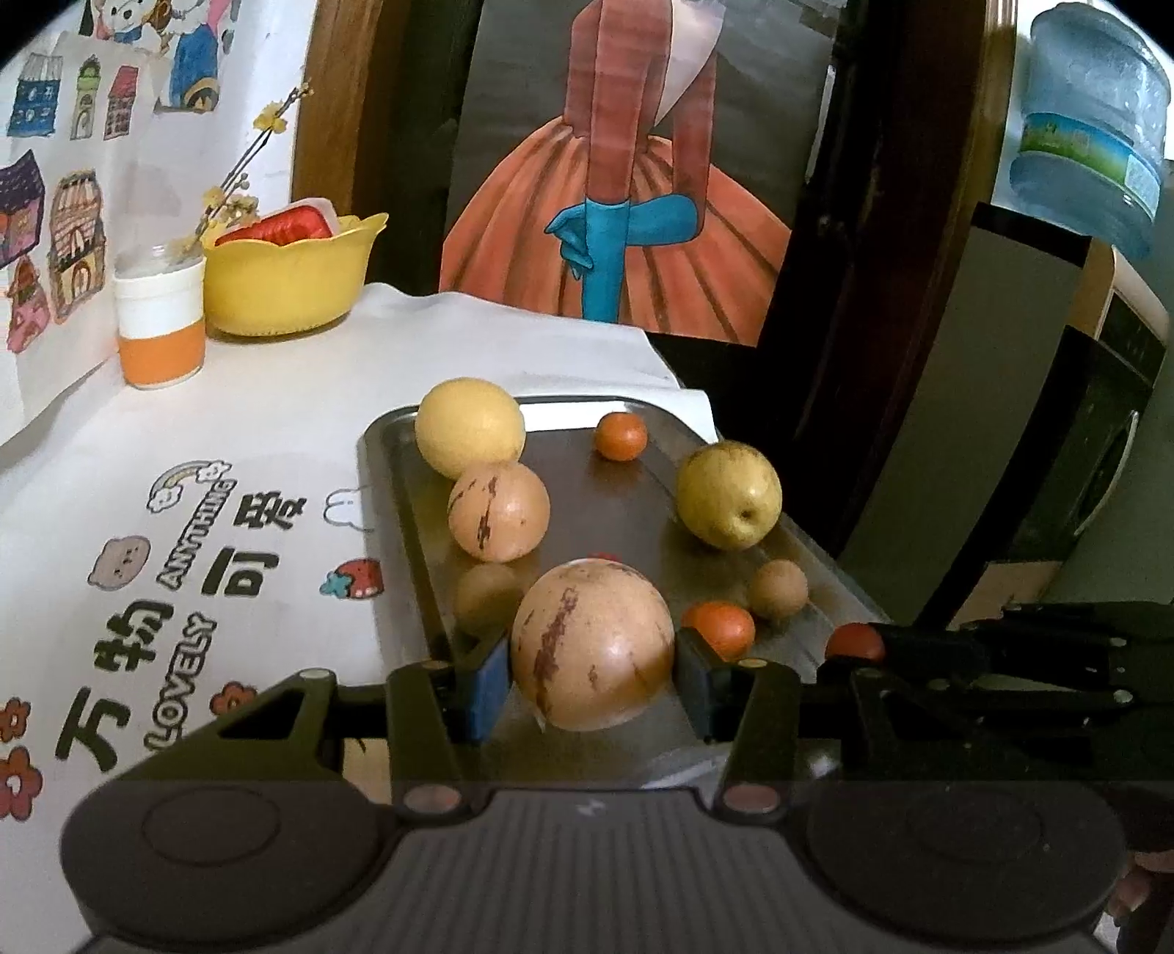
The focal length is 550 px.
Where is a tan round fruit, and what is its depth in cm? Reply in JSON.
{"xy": [593, 627], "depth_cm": 13.5}
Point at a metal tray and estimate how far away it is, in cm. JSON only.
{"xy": [605, 508], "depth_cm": 29.1}
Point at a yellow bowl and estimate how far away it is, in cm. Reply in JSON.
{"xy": [258, 286], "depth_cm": 36.3}
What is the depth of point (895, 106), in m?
0.662
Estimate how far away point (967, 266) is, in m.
0.600
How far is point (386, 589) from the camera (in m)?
0.208
